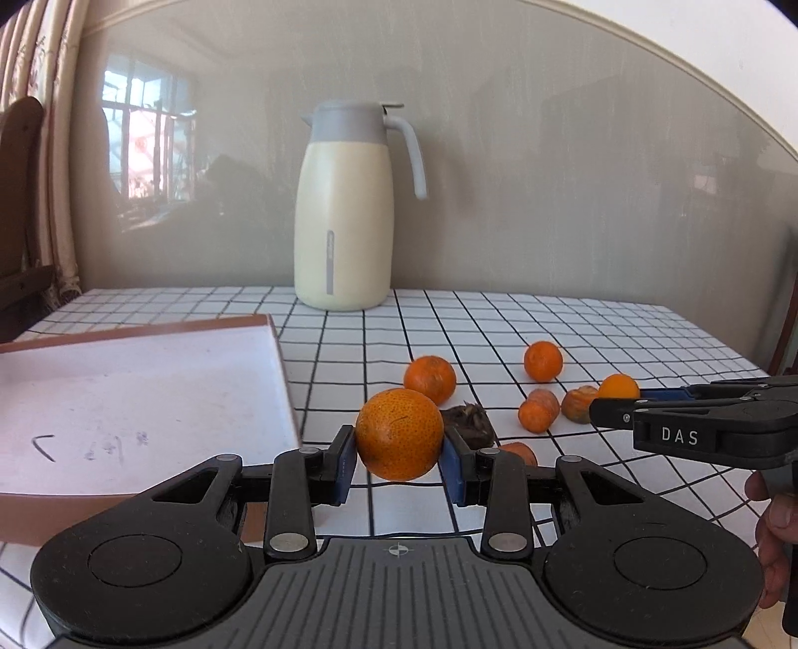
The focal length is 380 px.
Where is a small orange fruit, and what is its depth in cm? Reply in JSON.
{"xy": [430, 375], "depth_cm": 28.9}
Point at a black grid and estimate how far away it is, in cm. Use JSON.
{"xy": [342, 359], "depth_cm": 36.7}
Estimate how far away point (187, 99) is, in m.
0.447
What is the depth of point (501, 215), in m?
0.580
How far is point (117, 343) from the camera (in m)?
0.281
